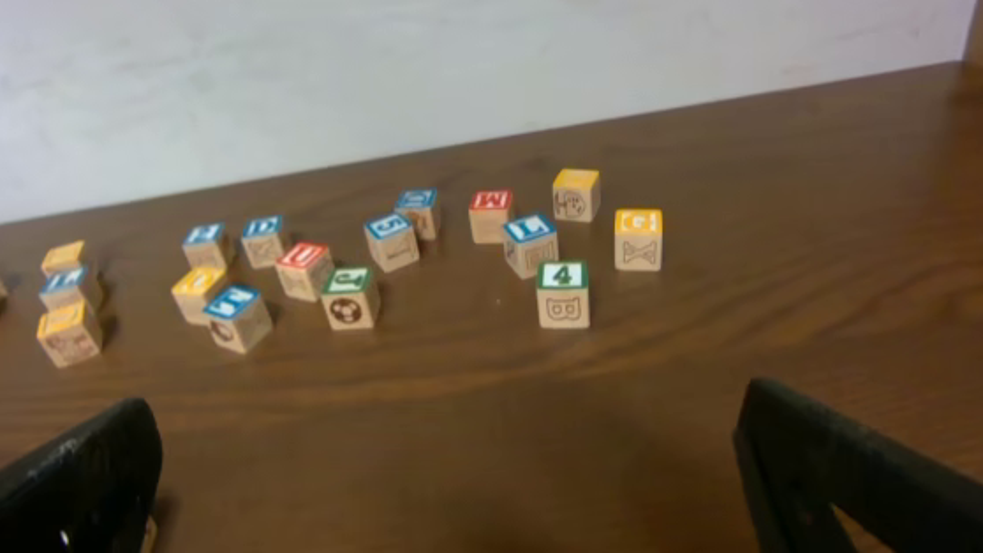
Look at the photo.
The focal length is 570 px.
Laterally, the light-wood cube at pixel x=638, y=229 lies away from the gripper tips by 13.2cm right.
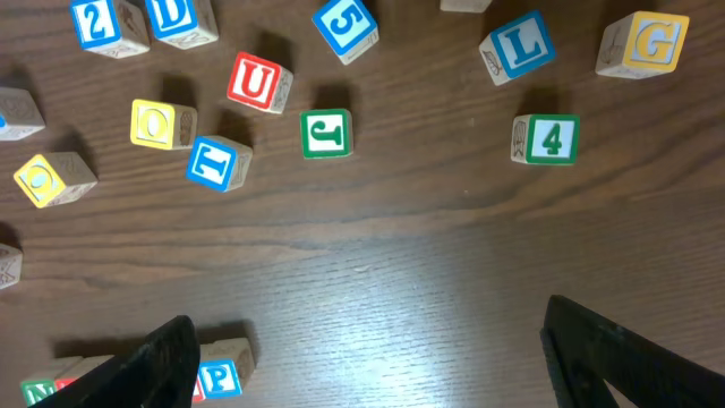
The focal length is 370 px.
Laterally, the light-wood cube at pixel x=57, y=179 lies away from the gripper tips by 21.4cm left.
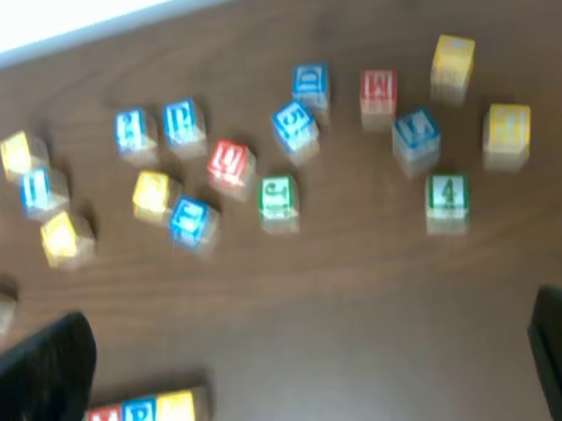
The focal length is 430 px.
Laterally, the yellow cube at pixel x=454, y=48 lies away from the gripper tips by 13.4cm right.
